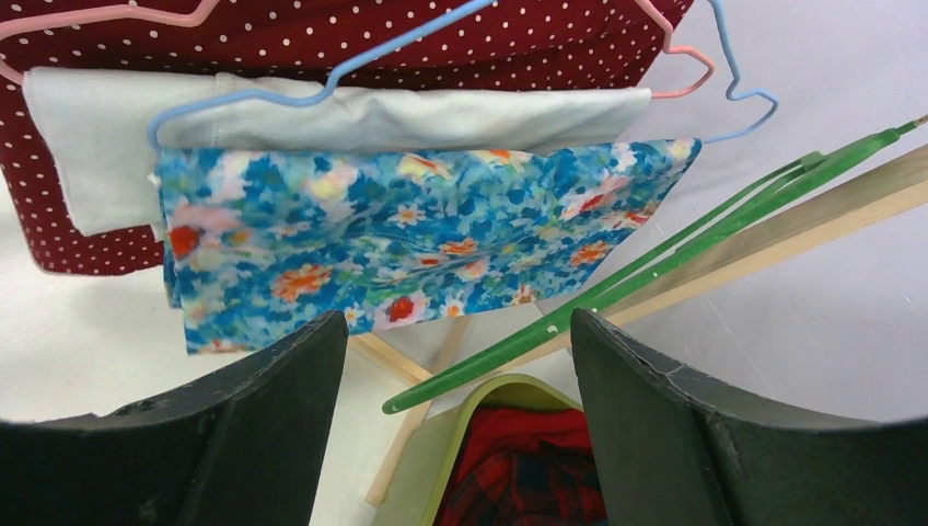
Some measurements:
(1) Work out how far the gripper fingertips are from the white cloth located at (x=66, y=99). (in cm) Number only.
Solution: 18.6
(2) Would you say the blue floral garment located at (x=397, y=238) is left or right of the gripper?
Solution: left
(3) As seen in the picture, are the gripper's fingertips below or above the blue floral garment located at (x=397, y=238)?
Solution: below
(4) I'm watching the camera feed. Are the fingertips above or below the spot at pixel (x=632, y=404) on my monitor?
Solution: above
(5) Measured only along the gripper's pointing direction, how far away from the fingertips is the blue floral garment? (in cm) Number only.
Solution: 12.1
